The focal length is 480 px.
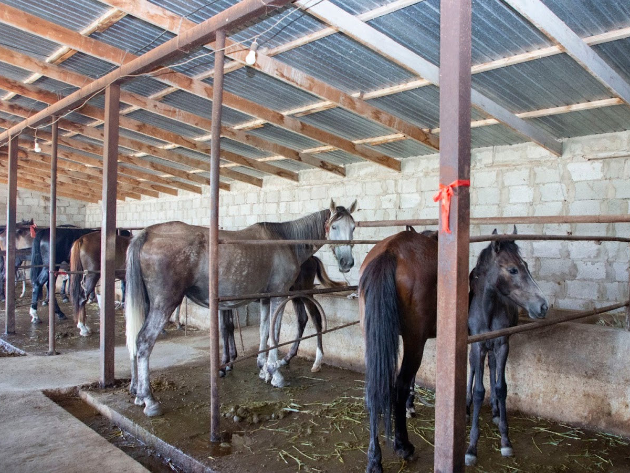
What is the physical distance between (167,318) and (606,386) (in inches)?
145

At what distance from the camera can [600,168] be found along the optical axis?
5600 mm

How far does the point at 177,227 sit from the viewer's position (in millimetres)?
4648

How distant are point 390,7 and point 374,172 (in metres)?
4.68

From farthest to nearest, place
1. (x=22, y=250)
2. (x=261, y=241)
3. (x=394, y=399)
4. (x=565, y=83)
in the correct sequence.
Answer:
(x=22, y=250) → (x=565, y=83) → (x=261, y=241) → (x=394, y=399)

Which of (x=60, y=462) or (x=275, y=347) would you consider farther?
(x=275, y=347)

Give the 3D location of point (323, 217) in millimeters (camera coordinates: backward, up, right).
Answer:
(-5488, 214, 108)

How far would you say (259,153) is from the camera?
30.6ft

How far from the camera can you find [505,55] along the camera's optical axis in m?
4.28

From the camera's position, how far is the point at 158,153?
390 inches

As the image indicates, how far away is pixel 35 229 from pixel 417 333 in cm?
964

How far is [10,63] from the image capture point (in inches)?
231

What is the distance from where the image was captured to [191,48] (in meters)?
4.00

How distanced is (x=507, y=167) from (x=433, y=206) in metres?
1.29

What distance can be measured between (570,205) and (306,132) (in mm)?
3684

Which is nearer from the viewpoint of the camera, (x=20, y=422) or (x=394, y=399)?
(x=394, y=399)

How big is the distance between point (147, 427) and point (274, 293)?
4.57 ft

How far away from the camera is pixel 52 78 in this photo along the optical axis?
630 centimetres

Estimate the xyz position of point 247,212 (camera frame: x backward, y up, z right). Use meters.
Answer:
(-11.38, 0.56, -1.58)

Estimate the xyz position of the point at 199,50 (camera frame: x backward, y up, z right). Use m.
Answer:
(-5.18, 1.98, -1.22)

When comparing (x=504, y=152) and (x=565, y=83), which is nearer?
(x=565, y=83)

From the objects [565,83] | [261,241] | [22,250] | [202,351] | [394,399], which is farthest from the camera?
[22,250]

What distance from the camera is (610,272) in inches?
217
